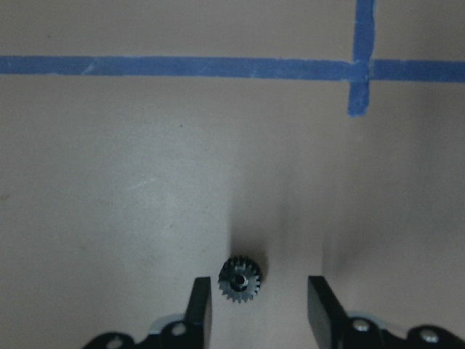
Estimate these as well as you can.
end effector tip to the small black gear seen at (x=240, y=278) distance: 1.5 centimeters.
